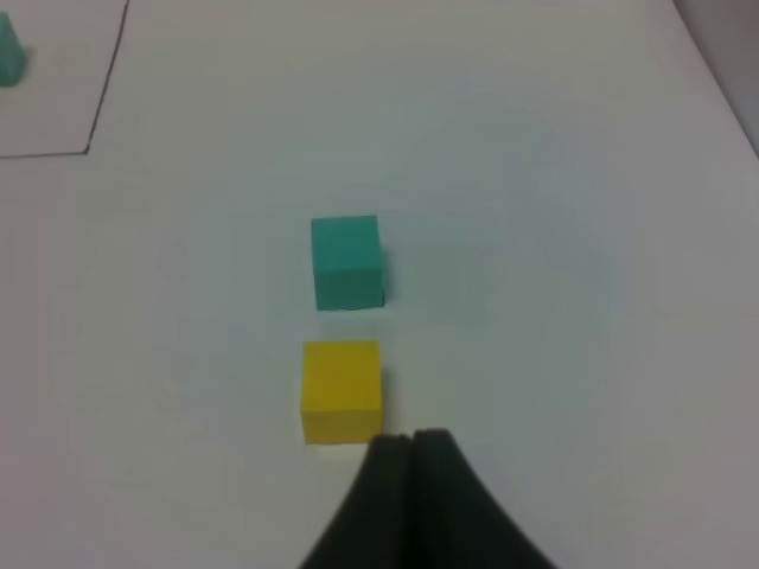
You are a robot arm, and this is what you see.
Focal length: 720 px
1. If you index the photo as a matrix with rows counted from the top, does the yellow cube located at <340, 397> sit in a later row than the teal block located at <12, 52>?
Yes
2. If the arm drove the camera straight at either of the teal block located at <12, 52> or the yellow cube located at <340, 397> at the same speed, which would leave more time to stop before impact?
The teal block
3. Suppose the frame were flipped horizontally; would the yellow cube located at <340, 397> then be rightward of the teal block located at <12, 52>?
No
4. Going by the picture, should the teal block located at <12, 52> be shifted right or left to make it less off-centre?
Right
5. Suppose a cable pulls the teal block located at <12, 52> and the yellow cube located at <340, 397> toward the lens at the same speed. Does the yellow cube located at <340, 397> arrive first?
Yes
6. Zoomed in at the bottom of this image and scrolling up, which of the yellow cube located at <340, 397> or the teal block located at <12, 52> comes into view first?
The yellow cube
